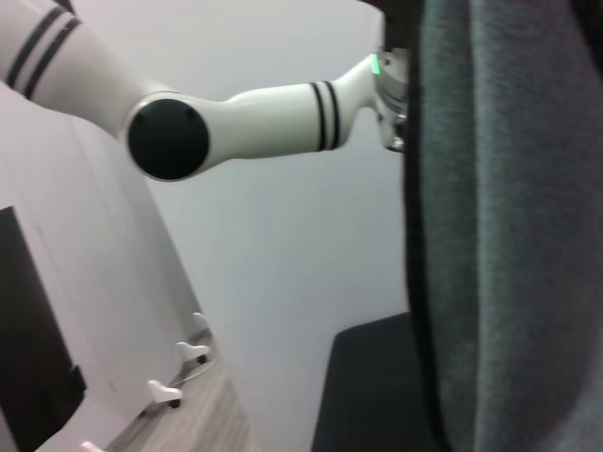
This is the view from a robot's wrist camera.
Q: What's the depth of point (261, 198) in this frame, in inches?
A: 30.1 in
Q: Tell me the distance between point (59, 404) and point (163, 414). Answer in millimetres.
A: 1654 mm
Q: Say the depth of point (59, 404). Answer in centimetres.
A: 88.8 cm
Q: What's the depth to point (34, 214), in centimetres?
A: 206.4 cm
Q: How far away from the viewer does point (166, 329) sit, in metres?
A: 2.784 m
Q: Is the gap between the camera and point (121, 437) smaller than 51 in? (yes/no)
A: No
